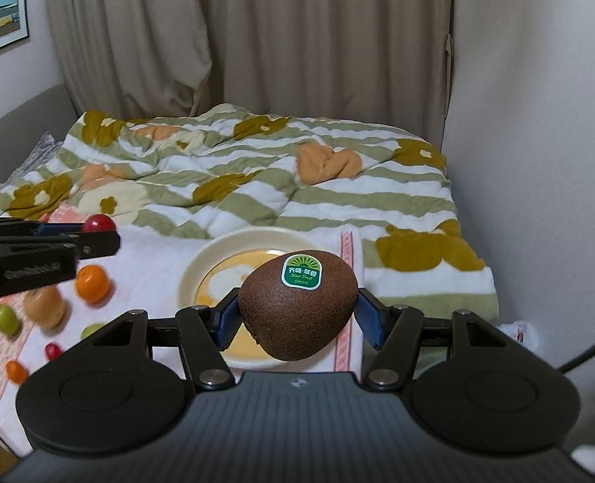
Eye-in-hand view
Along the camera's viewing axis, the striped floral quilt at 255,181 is 79 cm out.
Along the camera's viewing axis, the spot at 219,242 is 38 cm out.
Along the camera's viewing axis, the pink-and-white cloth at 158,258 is 41 cm out.
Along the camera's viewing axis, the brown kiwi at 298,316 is 11 cm out.
